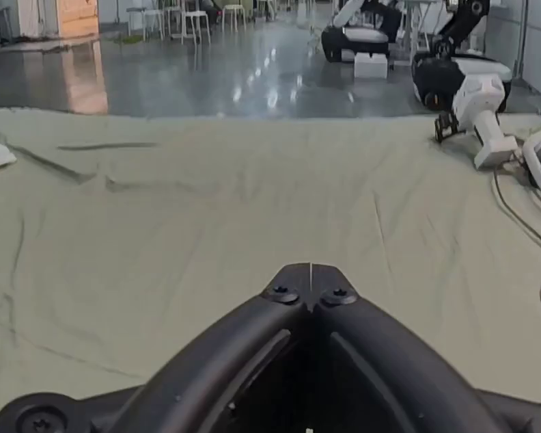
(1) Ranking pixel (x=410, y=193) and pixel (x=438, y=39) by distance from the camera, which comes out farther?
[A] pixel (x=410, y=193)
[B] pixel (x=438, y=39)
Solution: [B]
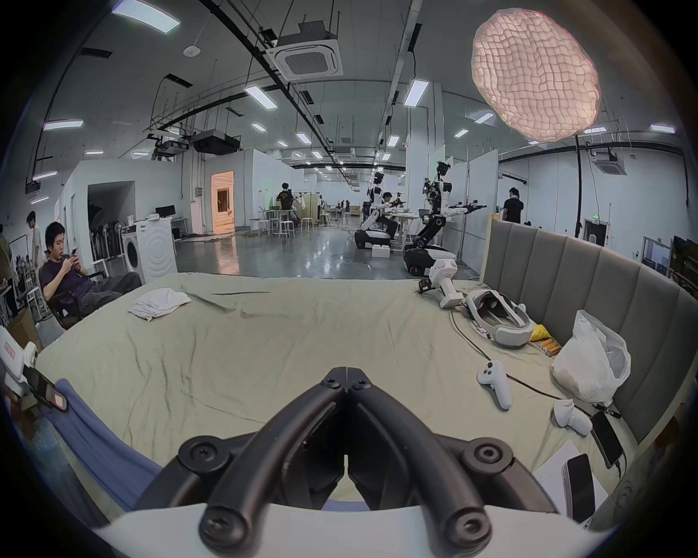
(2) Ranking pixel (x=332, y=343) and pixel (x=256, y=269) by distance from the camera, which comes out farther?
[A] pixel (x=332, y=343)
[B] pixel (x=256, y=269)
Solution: [B]
